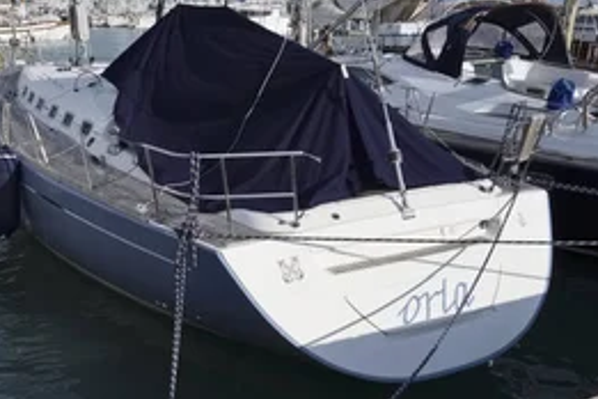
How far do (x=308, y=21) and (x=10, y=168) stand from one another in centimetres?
362

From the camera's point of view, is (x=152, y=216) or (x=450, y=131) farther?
(x=450, y=131)

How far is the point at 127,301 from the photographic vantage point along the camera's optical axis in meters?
7.72

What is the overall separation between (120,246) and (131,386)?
1273 mm

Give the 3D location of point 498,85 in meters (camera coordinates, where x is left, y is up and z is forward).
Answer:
(-3.01, 1.71, 12.68)

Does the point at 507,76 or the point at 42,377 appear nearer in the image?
the point at 42,377

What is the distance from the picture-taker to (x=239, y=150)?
20.6ft

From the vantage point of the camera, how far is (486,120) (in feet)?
38.4

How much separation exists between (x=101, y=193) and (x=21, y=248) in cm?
318

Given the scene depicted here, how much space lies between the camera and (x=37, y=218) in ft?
28.8

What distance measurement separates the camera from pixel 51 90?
404 inches

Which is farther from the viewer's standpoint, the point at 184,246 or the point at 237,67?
the point at 237,67

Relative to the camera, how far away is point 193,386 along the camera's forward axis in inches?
250

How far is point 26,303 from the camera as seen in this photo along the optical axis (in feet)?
26.3

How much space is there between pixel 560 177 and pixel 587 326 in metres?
2.49

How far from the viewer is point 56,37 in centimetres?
5269

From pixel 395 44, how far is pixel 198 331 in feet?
79.8

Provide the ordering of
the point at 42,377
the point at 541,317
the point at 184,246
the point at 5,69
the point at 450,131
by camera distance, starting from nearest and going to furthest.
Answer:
1. the point at 184,246
2. the point at 42,377
3. the point at 541,317
4. the point at 450,131
5. the point at 5,69

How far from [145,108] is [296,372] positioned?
2941 millimetres

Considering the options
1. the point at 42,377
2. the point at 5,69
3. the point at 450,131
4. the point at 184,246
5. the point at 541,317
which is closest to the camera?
the point at 184,246

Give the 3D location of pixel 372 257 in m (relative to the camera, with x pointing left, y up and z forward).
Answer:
(-0.51, -0.42, 5.61)

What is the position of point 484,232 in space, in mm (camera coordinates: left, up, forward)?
(-1377, -263, 6091)

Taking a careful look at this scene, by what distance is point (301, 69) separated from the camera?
21.7 feet
